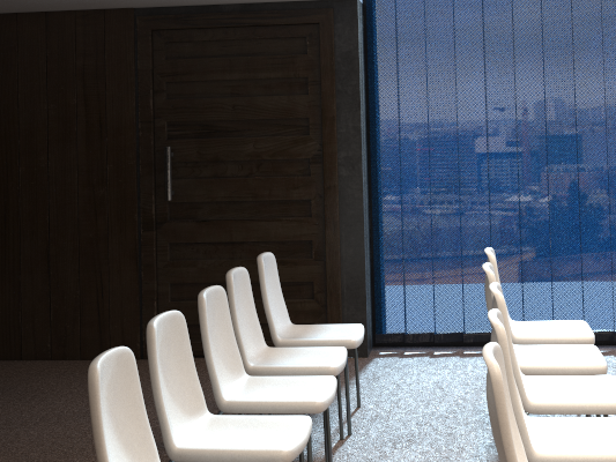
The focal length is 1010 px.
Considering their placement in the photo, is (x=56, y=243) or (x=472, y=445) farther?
(x=56, y=243)

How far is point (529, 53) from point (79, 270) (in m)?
3.51

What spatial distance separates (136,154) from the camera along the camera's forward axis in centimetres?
721

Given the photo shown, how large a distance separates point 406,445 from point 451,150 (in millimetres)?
2541

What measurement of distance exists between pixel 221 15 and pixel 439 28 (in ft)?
5.04

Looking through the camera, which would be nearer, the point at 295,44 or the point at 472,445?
the point at 472,445

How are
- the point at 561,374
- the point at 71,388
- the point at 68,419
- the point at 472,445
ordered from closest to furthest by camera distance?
the point at 561,374
the point at 472,445
the point at 68,419
the point at 71,388

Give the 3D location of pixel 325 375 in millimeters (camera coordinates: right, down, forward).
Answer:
(81, 631, 4637)

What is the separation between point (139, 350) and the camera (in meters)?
7.33

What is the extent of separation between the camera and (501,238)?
7.06 metres

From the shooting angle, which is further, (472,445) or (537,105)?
(537,105)

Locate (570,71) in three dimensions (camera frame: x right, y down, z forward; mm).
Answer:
(1823, -1102, 6876)

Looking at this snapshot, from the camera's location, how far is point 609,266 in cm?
699

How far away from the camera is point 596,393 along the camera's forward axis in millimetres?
4226

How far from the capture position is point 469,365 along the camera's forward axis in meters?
6.73

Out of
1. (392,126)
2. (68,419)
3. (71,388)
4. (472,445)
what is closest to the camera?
(472,445)

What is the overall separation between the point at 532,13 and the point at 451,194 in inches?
54.9

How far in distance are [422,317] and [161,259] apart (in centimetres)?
187

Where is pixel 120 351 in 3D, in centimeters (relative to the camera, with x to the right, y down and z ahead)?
(-59, 37, 335)

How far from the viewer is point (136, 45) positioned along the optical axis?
713cm

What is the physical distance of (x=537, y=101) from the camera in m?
6.94

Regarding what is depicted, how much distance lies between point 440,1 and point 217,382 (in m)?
3.71

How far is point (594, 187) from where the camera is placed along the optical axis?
6.93 metres
